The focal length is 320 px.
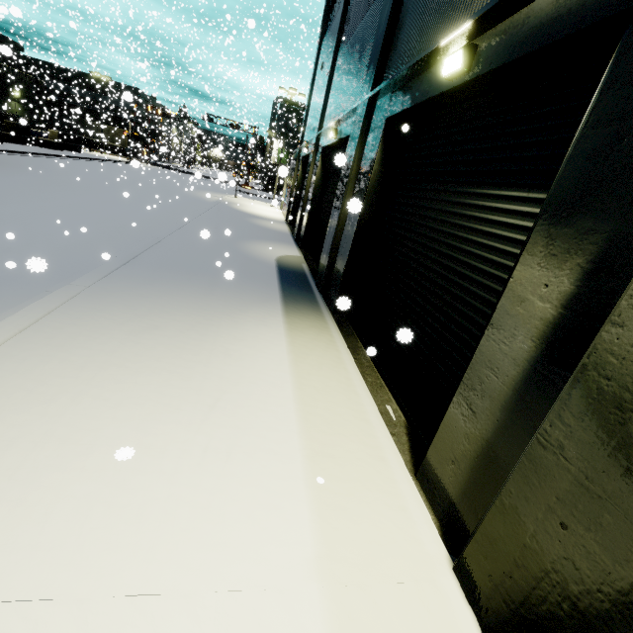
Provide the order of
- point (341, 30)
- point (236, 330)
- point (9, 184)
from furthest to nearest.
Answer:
point (9, 184), point (341, 30), point (236, 330)

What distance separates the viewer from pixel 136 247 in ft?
29.2

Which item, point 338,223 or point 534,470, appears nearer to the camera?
point 534,470

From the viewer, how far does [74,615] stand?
1938mm

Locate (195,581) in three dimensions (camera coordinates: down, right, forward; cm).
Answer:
(187, -86, 224)

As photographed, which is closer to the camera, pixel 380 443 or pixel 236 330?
pixel 380 443

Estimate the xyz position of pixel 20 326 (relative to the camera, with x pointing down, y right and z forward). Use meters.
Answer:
(0.14, -4.10, 4.38)

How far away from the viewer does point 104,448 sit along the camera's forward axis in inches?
119

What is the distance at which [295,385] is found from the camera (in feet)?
15.4

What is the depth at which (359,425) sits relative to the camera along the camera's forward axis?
4176mm

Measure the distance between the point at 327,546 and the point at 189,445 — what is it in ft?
5.41

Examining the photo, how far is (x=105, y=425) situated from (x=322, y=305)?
224 inches

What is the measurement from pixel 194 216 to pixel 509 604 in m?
17.2

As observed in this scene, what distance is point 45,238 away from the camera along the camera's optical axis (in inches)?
344

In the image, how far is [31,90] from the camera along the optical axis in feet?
111

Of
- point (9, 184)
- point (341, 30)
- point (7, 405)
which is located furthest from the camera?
point (9, 184)

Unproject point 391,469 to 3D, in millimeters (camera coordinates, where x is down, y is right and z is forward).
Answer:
(1751, 856, 3627)

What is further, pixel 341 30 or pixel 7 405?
pixel 341 30

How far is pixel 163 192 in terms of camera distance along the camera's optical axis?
24.2 meters

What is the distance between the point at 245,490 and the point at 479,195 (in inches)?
167

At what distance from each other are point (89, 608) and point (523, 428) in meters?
3.25

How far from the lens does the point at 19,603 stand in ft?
6.34

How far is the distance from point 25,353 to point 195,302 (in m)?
2.94
